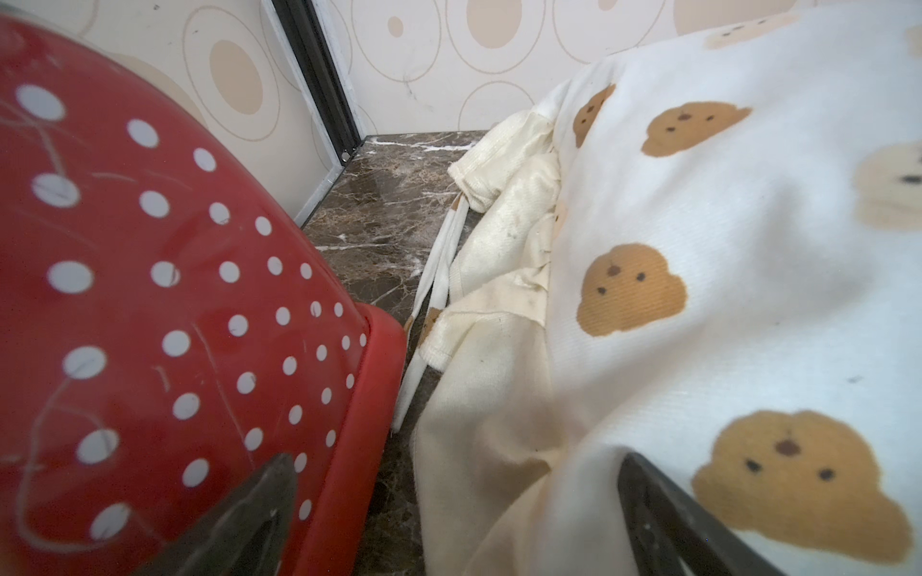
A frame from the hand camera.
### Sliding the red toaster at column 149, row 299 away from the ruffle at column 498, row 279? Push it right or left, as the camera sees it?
left

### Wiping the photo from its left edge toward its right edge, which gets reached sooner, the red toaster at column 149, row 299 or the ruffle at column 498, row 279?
the red toaster

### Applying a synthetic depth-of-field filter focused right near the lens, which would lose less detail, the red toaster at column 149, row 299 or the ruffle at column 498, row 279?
the red toaster

